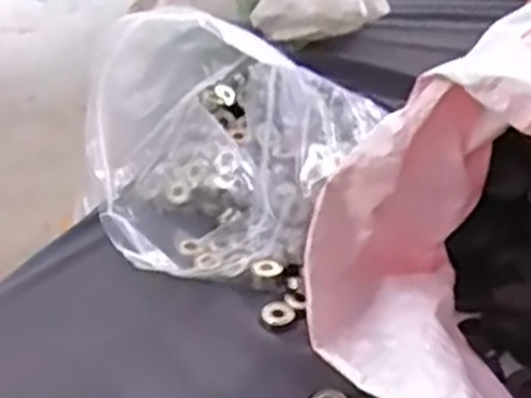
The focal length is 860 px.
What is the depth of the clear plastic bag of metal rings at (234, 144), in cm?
62.3
